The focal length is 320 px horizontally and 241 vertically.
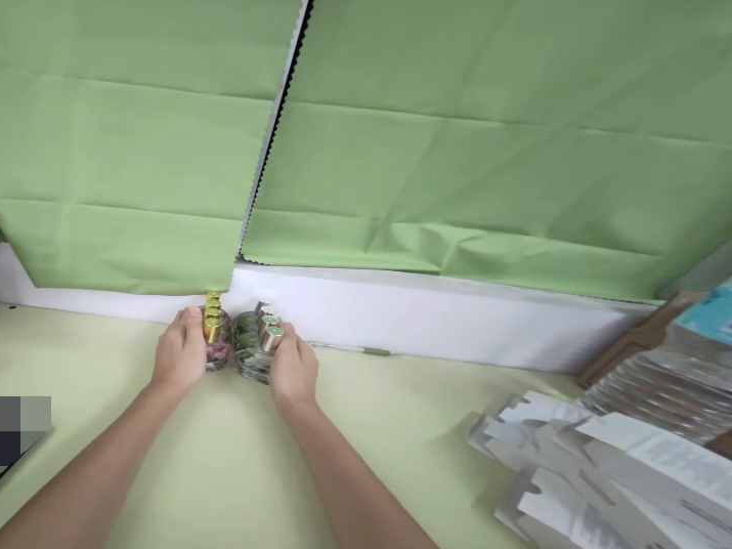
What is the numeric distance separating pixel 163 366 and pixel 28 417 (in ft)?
0.496

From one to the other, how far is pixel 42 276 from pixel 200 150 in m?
0.319

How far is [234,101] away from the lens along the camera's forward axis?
34.0cm

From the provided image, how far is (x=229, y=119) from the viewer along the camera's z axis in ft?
1.137

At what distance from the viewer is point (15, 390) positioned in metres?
0.219

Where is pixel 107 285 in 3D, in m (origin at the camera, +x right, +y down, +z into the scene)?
(-0.336, 0.026, 0.361)

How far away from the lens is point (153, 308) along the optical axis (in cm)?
40.7

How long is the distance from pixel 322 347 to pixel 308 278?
0.512 ft

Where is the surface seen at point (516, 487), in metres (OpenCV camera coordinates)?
(0.120, 0.260, 0.421)

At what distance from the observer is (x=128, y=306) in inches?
15.40

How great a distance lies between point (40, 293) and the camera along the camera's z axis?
1.094 feet

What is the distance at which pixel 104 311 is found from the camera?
0.382 meters

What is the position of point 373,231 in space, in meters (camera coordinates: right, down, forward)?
(0.012, -0.090, 0.593)

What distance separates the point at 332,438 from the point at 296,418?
0.128 feet

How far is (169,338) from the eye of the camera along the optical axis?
0.335 meters

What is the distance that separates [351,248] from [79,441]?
511mm

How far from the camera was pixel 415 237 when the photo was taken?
627 mm

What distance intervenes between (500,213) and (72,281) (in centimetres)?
65.7
